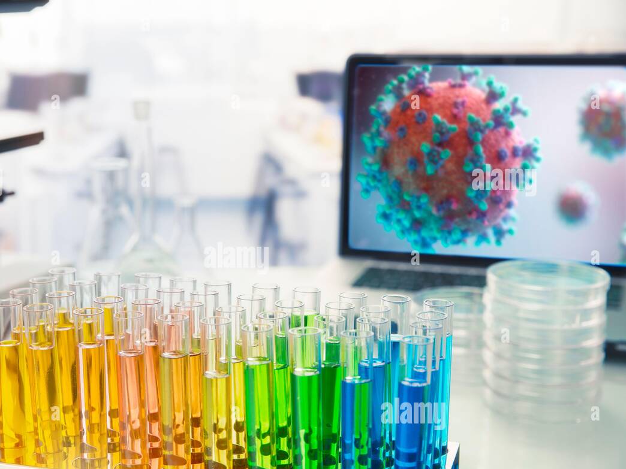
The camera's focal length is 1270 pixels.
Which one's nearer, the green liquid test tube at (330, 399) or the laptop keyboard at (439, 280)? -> the green liquid test tube
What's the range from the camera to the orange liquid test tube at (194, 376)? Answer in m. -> roughly 0.726 m
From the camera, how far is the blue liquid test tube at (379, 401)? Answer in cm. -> roughly 71.2 cm
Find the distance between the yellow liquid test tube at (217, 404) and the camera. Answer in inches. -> roughly 28.5 in
